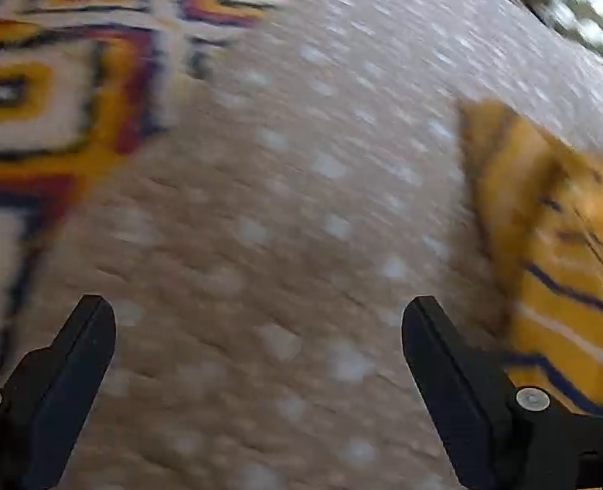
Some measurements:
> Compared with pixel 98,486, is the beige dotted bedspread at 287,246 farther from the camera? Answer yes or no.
yes
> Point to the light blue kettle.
I can't find the light blue kettle in this picture.
